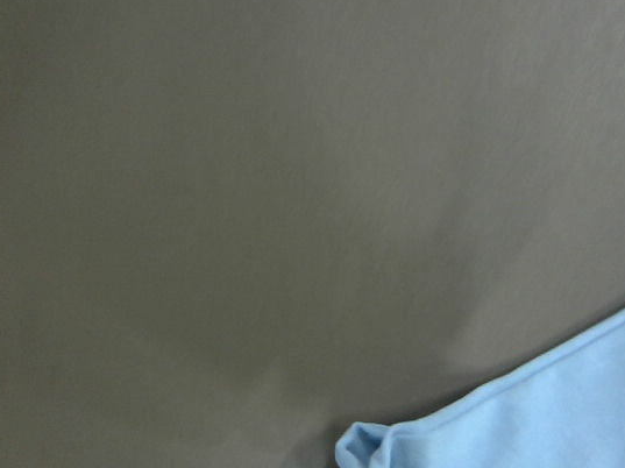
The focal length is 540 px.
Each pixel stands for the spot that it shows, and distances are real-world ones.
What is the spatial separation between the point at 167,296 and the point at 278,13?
86 mm

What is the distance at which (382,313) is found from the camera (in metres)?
0.16

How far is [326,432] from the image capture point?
16.3cm

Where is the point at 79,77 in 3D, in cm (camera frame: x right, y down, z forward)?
(-6.4, -4.3, 15.0)

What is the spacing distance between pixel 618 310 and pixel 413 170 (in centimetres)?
7.9

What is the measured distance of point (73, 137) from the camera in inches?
5.92

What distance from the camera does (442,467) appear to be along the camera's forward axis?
0.542ft

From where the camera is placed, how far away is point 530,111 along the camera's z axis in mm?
159

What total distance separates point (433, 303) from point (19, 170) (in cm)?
12.3

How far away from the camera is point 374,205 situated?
15.7cm

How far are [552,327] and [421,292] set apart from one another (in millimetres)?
43

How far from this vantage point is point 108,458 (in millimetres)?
159

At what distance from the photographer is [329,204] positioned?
15.6cm

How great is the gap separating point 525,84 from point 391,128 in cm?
4.2

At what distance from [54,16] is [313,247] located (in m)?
0.10

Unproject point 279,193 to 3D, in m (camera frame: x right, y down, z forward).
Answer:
(-0.009, -0.012, 0.155)

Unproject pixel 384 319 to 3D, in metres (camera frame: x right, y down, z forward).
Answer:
(0.021, 0.025, 0.160)

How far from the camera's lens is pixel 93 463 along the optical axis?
15.8 cm
